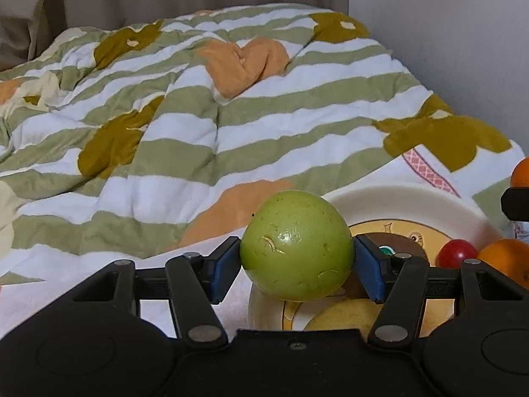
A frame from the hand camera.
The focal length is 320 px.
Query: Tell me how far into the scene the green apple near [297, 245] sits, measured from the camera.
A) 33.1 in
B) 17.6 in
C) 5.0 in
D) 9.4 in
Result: C
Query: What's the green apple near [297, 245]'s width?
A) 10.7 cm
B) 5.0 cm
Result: B
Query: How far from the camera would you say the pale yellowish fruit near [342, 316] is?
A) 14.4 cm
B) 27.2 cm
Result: A
